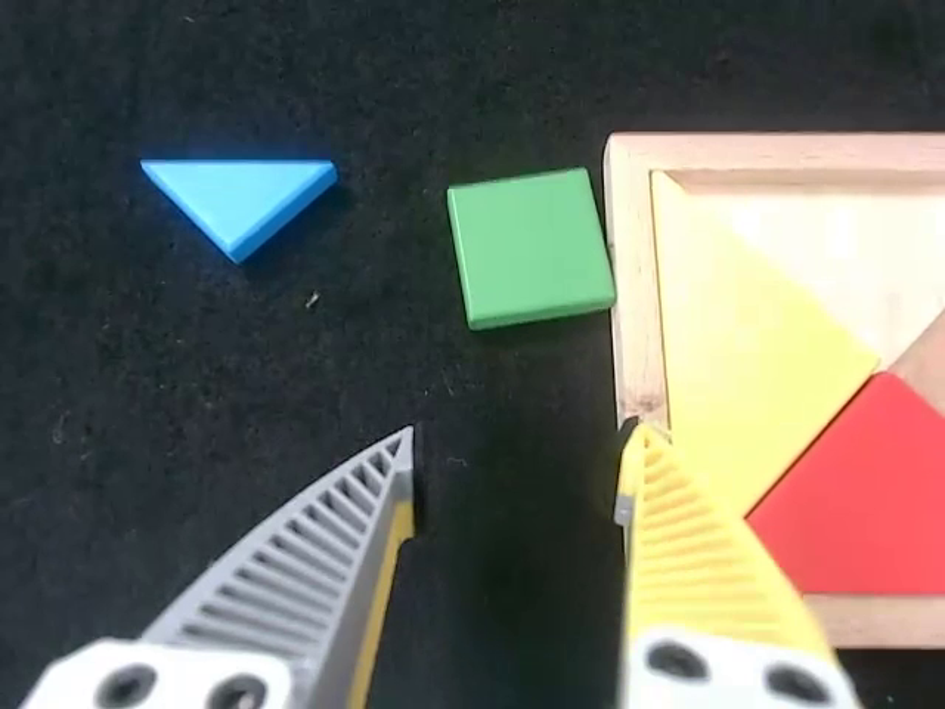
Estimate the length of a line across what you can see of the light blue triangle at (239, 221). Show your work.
Physical size ≈ 2.6 cm
Opposite edges: (239, 160), (239, 262)
Size in pixels = 262 - 160 = 102 px
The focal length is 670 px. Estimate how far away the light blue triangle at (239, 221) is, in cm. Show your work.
Distance from the camera = focal length × physical size / size in pixels = 670 × 2.6 / 102 = 17.1 cm
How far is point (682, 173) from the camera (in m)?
0.165
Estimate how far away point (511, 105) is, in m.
0.178
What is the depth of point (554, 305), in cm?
15.5
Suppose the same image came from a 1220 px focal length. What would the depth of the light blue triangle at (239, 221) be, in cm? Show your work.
Distance from the camera = focal length × physical size / size in pixels = 1220 × 2.6 / 102 = 31.1 cm
